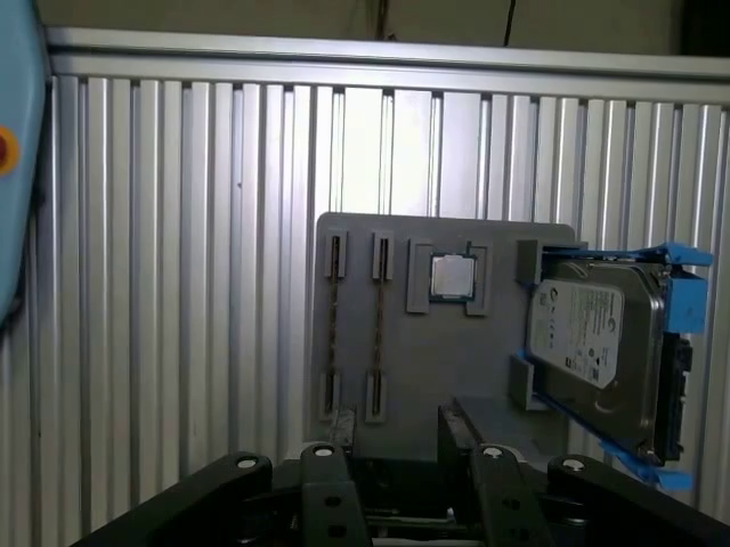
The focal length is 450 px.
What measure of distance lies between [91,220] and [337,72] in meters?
0.23

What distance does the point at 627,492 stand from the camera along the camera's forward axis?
0.312 feet

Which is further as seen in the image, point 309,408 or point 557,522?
point 309,408

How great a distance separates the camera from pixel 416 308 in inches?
13.81

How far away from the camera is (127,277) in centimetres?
35.7

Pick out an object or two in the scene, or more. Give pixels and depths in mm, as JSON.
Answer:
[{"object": "small square processor chip", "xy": [452, 278], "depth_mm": 348}, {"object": "fixture", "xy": [457, 366], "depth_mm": 363}]

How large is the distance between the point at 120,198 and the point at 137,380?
14.6 centimetres

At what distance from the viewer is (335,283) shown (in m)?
0.35

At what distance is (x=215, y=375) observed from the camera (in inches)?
14.35

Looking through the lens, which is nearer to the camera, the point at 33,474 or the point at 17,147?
the point at 17,147

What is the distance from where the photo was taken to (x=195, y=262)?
1.177ft

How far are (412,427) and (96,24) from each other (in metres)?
0.41

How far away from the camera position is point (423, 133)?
0.36 m

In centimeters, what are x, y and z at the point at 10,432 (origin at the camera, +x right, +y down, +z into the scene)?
(-28.9, 12.5, 36.2)

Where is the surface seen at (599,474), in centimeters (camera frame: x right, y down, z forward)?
(5.4, 4.5, 10.3)

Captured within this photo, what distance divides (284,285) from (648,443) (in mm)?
261

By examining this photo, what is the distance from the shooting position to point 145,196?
35.4 cm

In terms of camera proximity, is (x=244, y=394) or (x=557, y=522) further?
(x=244, y=394)
